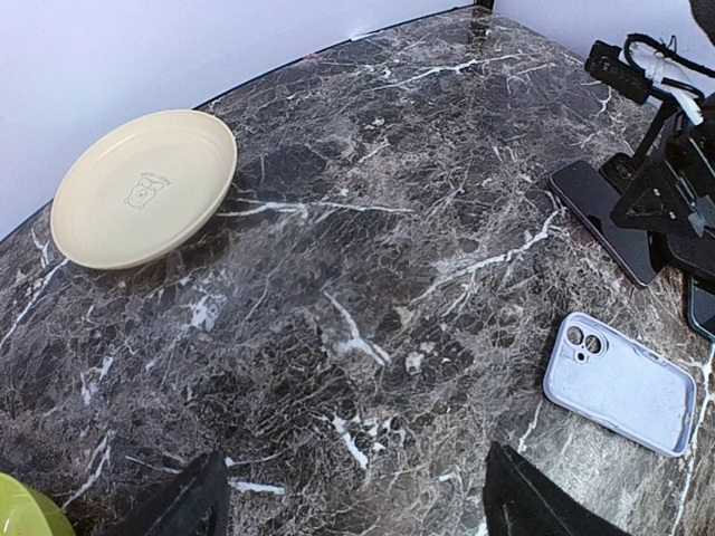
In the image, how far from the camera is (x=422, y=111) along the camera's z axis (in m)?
0.401

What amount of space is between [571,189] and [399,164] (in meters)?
0.177

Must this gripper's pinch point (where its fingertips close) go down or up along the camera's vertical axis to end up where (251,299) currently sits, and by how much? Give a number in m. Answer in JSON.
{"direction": "up", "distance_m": 0.031}

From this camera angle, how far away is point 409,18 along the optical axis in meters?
0.563

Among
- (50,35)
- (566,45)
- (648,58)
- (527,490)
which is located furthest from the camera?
(566,45)

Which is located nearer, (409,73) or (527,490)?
(527,490)

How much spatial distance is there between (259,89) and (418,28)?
0.291m

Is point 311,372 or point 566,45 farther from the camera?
point 566,45

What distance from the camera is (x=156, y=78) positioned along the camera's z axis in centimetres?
37.4

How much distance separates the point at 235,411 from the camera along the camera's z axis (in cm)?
23.9

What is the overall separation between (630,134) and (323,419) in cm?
51.9

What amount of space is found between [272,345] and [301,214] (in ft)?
0.383

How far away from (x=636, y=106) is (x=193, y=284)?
652mm

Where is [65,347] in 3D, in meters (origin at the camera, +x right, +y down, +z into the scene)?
(-0.238, 0.065, 0.257)

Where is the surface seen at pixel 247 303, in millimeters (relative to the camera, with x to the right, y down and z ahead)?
(-76, 25, 281)

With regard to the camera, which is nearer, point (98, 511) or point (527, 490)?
point (527, 490)

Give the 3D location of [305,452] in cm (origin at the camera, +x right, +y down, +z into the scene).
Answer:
(-2.8, 11.7, 22.6)

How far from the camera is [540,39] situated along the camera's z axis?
536 millimetres

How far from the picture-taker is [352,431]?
23.3 centimetres

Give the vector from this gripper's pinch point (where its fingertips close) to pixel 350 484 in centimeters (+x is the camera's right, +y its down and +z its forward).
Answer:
(-0.1, 8.1, 12.3)

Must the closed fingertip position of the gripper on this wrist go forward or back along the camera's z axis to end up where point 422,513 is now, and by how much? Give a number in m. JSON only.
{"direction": "forward", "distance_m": 0.113}

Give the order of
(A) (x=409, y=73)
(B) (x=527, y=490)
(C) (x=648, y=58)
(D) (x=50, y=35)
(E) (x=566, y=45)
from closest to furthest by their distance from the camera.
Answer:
1. (B) (x=527, y=490)
2. (C) (x=648, y=58)
3. (D) (x=50, y=35)
4. (A) (x=409, y=73)
5. (E) (x=566, y=45)

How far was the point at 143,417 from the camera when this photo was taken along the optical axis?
0.766 ft

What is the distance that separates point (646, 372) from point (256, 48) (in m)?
0.560

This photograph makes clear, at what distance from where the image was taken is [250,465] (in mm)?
221

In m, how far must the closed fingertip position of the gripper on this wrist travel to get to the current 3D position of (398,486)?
0.150

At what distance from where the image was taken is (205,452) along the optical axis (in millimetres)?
224
